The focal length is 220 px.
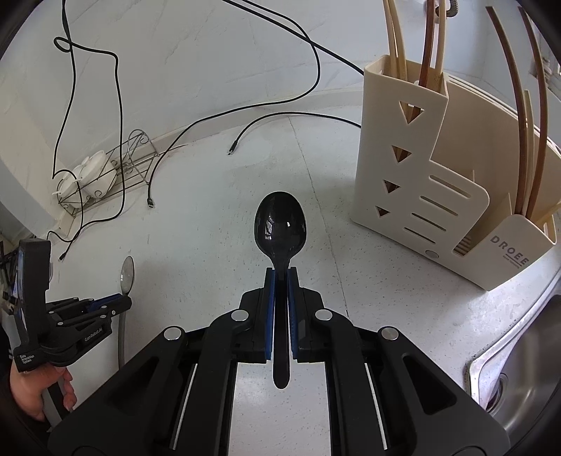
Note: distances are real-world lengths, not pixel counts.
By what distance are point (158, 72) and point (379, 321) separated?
49.8 cm

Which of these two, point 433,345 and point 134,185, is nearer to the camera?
point 433,345

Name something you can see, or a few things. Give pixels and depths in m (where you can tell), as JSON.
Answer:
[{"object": "cream utensil holder", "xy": [417, 168], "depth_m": 0.132}, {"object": "steel sink", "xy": [526, 368]}, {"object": "glossy black spoon", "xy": [279, 223], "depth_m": 0.131}]

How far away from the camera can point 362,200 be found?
202 mm

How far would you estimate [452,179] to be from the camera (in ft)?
0.374

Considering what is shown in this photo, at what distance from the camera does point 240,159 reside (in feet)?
1.125

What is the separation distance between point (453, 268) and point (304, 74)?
1.285 ft

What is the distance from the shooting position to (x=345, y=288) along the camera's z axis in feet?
0.661

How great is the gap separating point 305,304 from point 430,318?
0.566ft

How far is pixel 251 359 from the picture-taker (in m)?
0.066

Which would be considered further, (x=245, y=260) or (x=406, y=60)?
(x=245, y=260)

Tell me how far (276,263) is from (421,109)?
0.134 meters

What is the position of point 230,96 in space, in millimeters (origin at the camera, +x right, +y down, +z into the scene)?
(-92, -239, 355)

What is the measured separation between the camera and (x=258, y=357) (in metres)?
0.066

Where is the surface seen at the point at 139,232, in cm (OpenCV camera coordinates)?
(-22.8, 1.8, 29.9)

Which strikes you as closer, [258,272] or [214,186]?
[258,272]

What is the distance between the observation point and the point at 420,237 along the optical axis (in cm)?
18.0

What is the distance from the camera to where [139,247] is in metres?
0.281
